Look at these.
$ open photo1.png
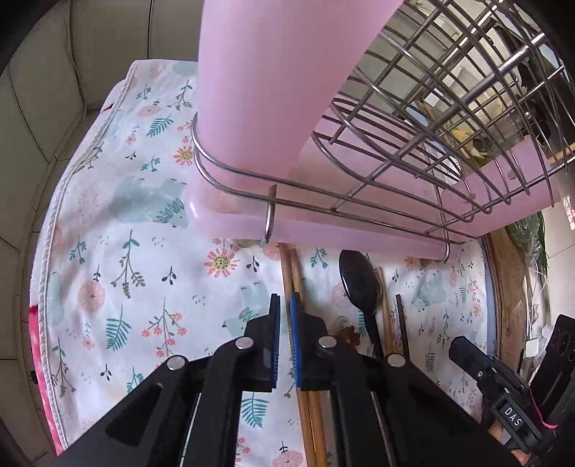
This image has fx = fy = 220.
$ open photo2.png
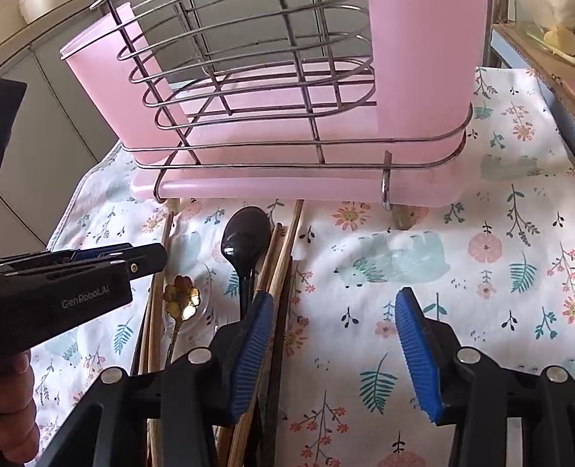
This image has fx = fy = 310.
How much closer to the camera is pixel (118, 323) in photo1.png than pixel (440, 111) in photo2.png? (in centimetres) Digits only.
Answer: 3.0
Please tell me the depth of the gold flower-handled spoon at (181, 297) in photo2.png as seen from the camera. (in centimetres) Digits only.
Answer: 19.3
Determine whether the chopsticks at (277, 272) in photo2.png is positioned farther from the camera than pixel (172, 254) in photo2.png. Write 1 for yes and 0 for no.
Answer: 0
